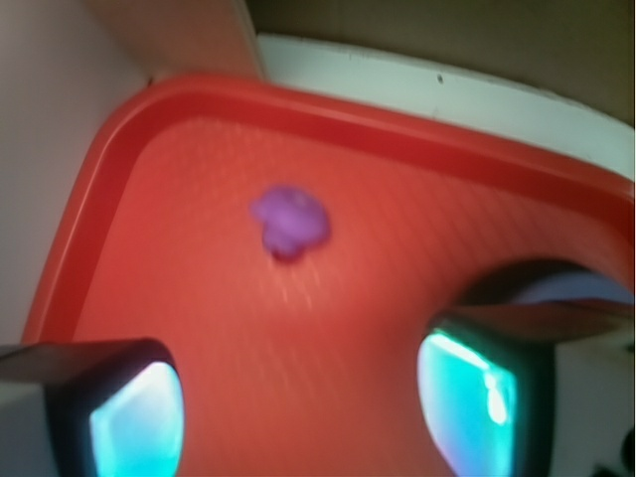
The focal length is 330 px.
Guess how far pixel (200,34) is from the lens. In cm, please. 13.9cm
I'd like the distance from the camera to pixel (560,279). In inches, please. 4.4in
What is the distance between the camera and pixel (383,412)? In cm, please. 14.0cm
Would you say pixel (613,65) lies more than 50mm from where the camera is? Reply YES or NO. YES
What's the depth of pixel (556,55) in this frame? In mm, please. 139mm
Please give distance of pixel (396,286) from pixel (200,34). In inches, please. 5.6in
